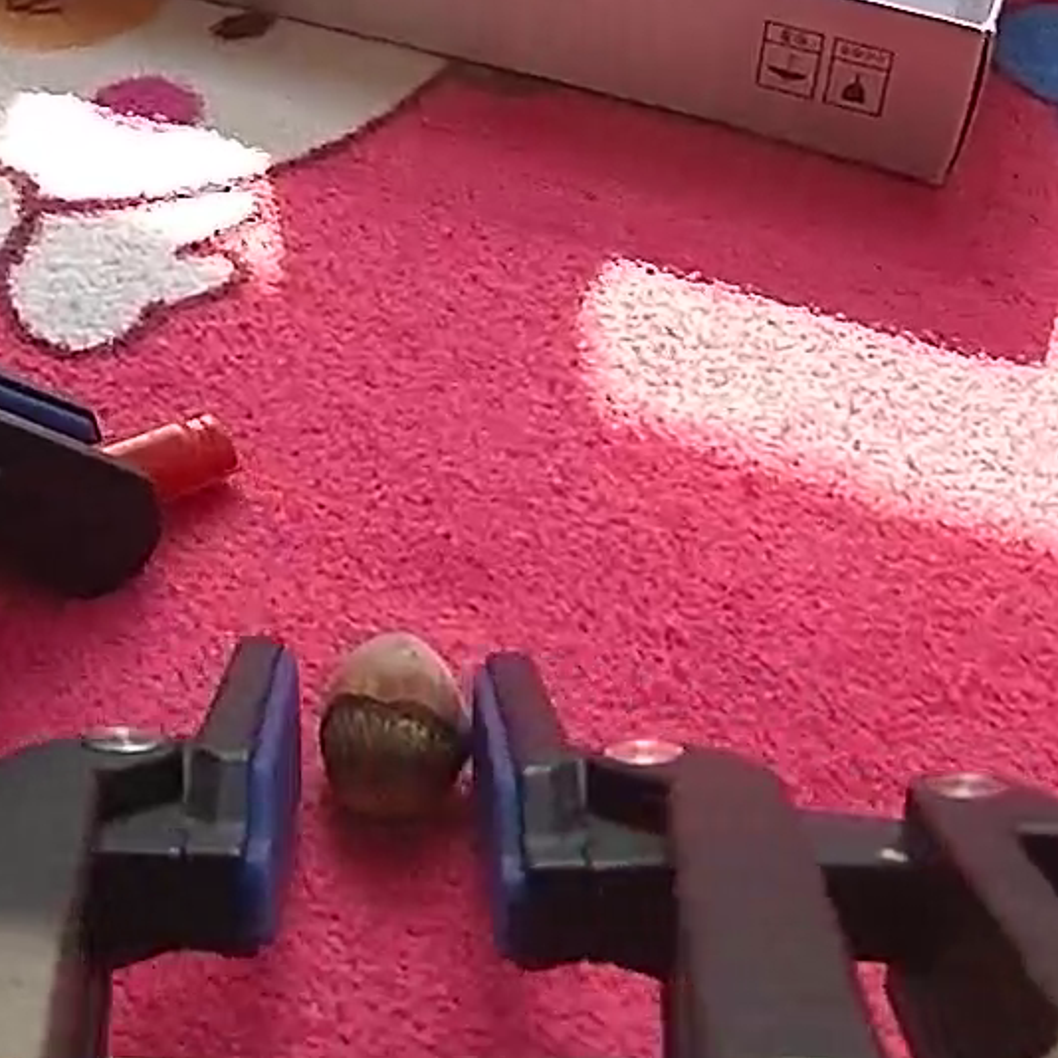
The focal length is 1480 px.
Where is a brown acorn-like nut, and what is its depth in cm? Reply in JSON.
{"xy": [393, 730], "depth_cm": 16.1}
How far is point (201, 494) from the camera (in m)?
0.208
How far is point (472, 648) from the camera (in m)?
0.188
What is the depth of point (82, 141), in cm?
28.1
